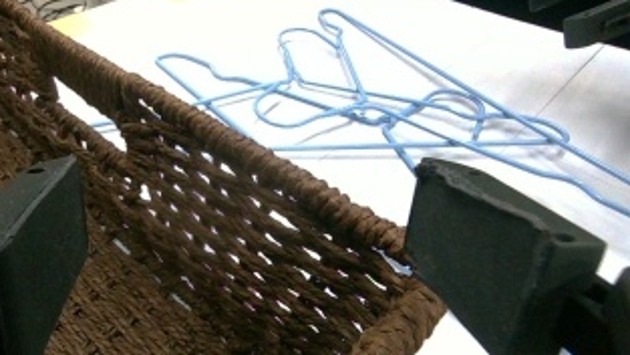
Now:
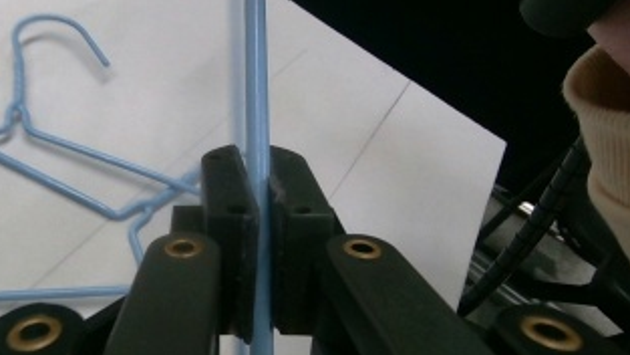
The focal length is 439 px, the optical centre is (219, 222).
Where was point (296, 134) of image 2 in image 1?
[486, 76]
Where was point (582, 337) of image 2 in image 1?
on the gripper
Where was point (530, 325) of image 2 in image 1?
on the gripper
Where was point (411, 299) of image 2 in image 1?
on the gripper
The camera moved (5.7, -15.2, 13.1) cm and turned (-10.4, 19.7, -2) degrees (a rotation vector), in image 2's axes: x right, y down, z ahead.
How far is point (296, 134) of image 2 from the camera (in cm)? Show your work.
Match in image 1: (486, 76)
Lens distortion: small
With the camera's turn undone = (486, 76) rotated by (10.4, -19.7, 2) degrees = (326, 14)
Disparity in y = 14 − 134 = -120 px
Pixels from centre = 14 − 222 = -208 px
Depth = (focal length × move down − pixels from centre × move ahead) / disparity = (439 × (-15.2) − (-208) × 13.1) / (-120) = (-6672.8 − (-2724.8)) / (-120) = -3948 / (-120) = 32.9 cm
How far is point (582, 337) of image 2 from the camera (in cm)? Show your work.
Match in image 1: it moves with the camera, so can't triangulate
Estimated depth ≈ 6.2 cm
